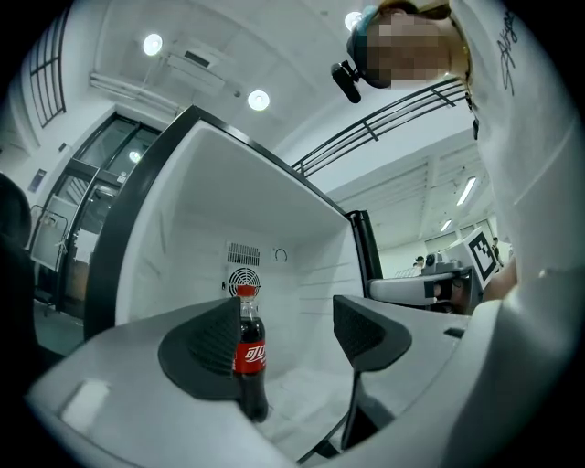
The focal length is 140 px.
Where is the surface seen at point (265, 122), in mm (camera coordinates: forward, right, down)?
(2743, -646, -2635)

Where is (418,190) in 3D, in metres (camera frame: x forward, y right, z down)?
(2.212, 2.613, -0.865)

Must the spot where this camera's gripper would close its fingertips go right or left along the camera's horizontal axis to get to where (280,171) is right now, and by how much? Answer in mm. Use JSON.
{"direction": "left", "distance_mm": 27}

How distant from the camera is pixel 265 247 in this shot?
399 millimetres

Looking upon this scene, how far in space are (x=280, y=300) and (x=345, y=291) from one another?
18.8 cm

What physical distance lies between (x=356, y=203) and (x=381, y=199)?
0.539 metres

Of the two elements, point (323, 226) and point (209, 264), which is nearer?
point (209, 264)

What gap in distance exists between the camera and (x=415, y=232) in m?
3.968

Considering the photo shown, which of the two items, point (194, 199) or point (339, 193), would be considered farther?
point (339, 193)

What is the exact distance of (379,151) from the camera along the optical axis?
66.00 inches

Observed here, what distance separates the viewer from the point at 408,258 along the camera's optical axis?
4.266 meters

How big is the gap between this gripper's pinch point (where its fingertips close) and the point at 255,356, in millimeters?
162

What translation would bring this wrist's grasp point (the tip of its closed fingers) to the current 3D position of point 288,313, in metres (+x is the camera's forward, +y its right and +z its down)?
(0.270, -0.021, 0.192)

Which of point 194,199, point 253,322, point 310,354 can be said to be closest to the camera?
point 253,322

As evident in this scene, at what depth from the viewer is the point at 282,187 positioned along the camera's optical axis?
0.744 feet

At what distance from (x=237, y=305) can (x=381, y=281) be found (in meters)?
0.154

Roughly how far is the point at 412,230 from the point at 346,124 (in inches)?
163.14

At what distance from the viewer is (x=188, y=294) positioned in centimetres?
22.4

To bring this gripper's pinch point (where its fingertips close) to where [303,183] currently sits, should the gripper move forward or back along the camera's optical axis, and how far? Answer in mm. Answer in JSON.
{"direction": "forward", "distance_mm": 127}

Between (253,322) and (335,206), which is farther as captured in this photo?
(335,206)

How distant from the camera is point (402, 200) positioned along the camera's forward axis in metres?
2.526

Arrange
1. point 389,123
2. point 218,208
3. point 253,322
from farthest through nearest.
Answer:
point 389,123 → point 218,208 → point 253,322

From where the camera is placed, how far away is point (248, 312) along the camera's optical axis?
7.66 inches

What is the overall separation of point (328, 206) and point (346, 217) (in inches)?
4.05

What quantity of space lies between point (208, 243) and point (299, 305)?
1.019 ft

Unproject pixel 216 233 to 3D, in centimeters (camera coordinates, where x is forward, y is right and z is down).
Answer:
(30.4, -18.2, 0.4)

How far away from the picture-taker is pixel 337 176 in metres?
2.131
